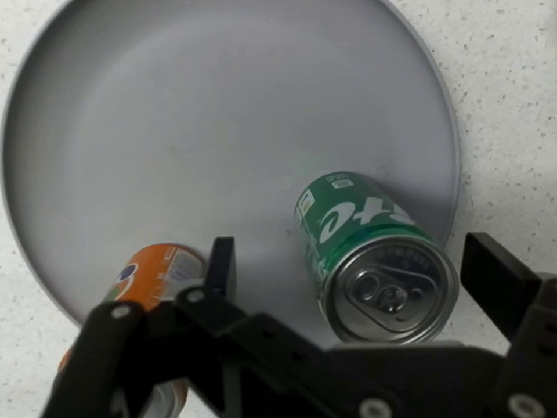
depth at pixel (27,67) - 8.8 inches
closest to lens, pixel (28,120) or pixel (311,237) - Pixel (311,237)
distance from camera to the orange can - 9.0 inches
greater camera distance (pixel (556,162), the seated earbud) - Not in frame
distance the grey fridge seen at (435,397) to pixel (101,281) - Can't see any grey fridge
